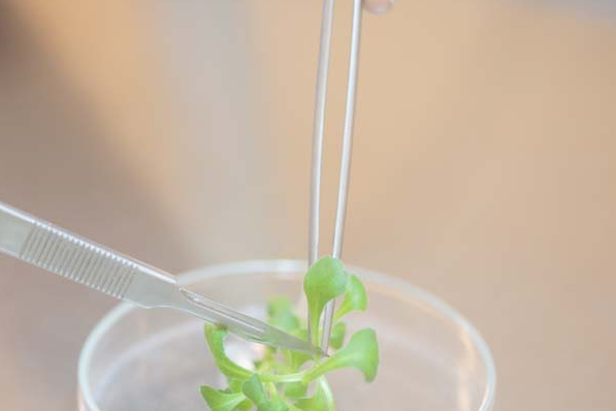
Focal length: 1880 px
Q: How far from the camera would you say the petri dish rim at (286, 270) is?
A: about 0.458 m
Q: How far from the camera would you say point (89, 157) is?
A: about 0.531 m
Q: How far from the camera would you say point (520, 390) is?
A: about 0.427 m
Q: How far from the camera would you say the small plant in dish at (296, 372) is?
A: about 0.408 m
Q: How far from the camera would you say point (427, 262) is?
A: about 0.476 m
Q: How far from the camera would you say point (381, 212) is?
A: about 0.499 m
